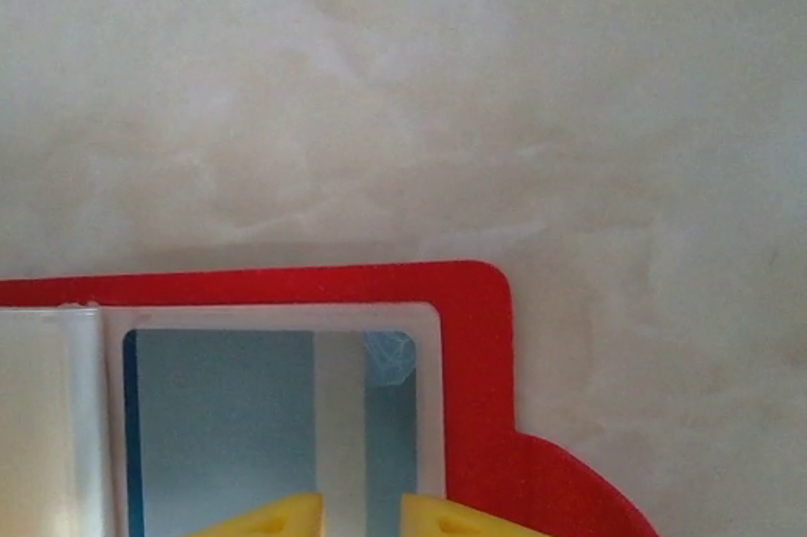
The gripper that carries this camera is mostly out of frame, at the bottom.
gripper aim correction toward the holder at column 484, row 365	Right by 2.0 cm, then up by 1.8 cm.
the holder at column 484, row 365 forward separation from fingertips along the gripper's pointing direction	1.7 cm.
